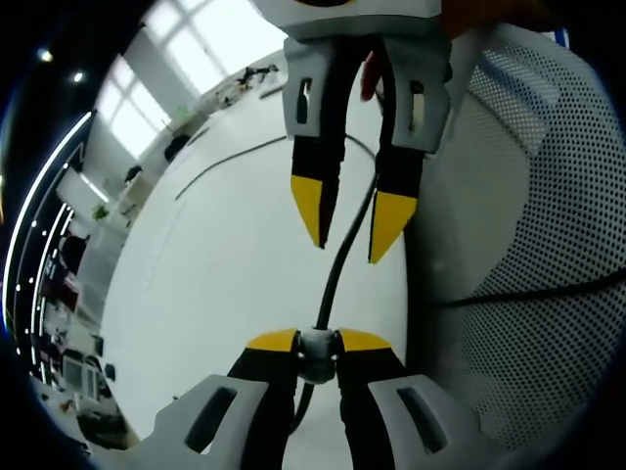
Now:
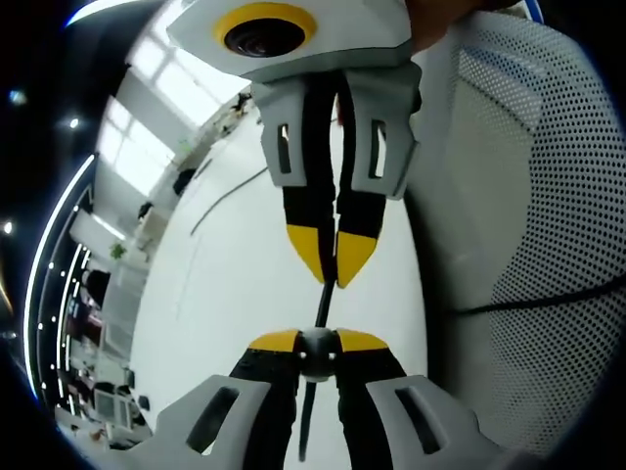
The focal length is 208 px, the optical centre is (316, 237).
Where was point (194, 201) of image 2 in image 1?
[183, 167]
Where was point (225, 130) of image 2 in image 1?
[226, 102]
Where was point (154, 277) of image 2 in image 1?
[131, 242]
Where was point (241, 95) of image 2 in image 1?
[248, 69]
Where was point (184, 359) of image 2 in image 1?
[152, 327]
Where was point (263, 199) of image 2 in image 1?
[254, 172]
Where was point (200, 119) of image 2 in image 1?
[203, 88]
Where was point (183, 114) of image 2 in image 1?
[187, 80]
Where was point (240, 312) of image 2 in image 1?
[215, 283]
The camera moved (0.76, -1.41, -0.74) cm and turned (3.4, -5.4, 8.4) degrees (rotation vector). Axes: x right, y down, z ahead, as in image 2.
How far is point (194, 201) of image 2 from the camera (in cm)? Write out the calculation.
In image 1: (183, 167)
Lens distortion: too large to triangulate
Depth ≈ 83.1 cm
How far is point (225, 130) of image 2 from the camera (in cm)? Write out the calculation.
In image 1: (226, 102)
Lens distortion: too large to triangulate
Depth ≈ 121.3 cm
